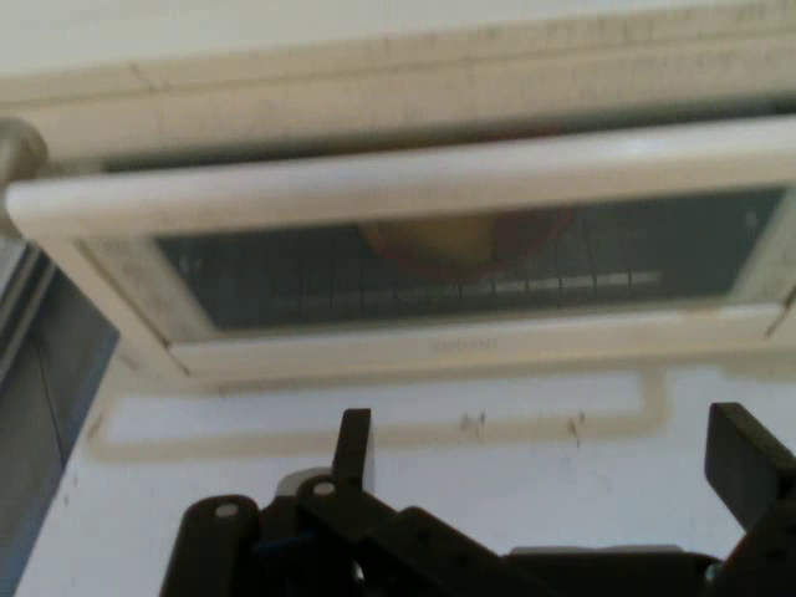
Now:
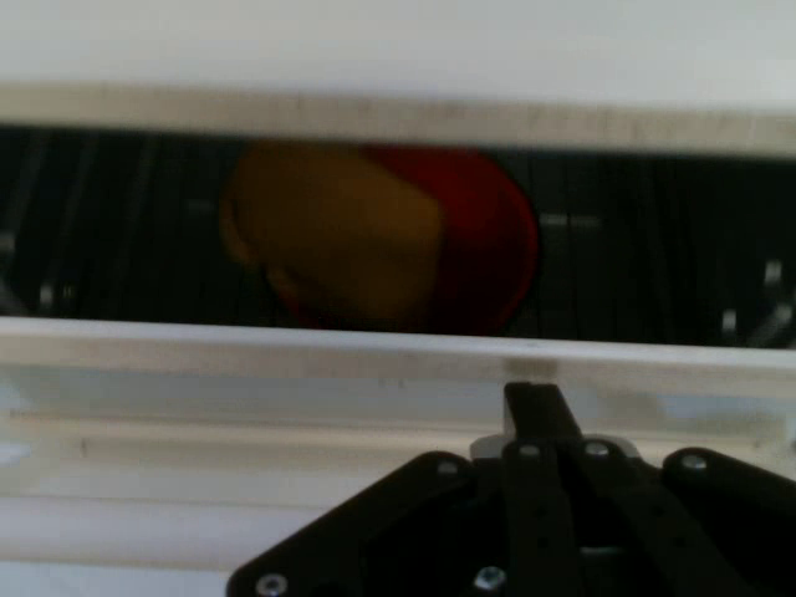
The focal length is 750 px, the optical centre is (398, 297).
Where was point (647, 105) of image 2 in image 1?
[630, 9]
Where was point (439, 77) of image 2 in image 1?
[481, 11]
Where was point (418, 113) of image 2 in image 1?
[469, 39]
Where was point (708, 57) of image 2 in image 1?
out of view
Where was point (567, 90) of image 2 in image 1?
[572, 6]
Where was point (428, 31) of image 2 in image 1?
out of view
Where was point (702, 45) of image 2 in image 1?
out of view
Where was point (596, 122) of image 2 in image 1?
[596, 27]
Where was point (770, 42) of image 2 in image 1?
out of view
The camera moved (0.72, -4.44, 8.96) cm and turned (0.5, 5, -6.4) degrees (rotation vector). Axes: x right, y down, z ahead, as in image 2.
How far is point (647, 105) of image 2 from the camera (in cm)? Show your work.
Same point in image 1: (630, 9)
Lens distortion: small
Without the rotation = (630, 9) rotated by (-0.5, -5, 6.4) degrees = (589, 47)
Disparity in x = 589 - 647 = -58 px
Pixels from centre = 589 - 398 = 191 px
Depth = (focal length × move right - pixels from centre × move ahead) / disparity = (750 × 0.72 - 191 × 8.96) / (-58) = (540 - 1711.36) / (-58) = -1171.36 / (-58) = 20.2 cm
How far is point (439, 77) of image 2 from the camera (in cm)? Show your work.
Same point in image 1: (481, 11)
Lens distortion: small
Without the rotation = (481, 11) rotated by (-0.5, -5, 6.4) degrees = (446, 28)
Disparity in y = 28 - 77 = -49 px
Pixels from centre = 28 - 297 = -269 px
Depth = (focal length × move down - pixels from centre × move ahead) / disparity = (750 × (-4.44) - (-269) × 8.96) / (-49) = (-3330 - (-2410.24)) / (-49) = -919.76 / (-49) = 18.8 cm
